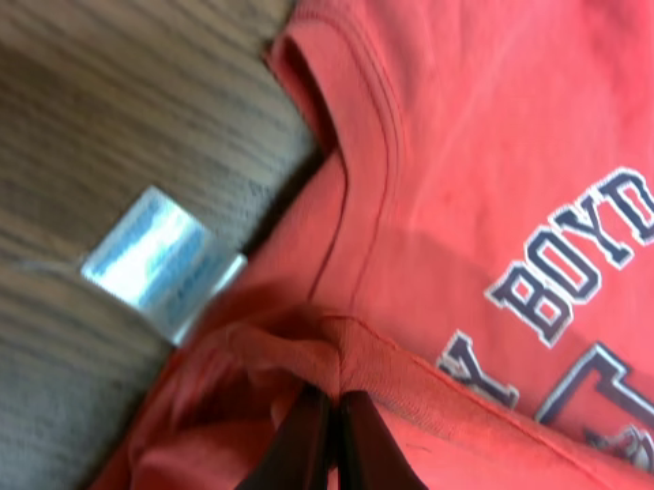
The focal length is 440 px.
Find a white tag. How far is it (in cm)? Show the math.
Position in the image: (161, 263)
Edges: (114, 227), (208, 301)
Apparent size = √((208 − 114)² + (301 − 227)²) = 120 px
Real size ≈ 3.5 cm
Depth = focal length × real size / apparent size = 440 × 3.5 / 120 = 12.8 cm
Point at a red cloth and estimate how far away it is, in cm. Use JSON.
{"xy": [521, 236], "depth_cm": 17.2}
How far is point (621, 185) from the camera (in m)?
0.188
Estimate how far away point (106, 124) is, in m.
0.126
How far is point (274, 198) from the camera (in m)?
0.145
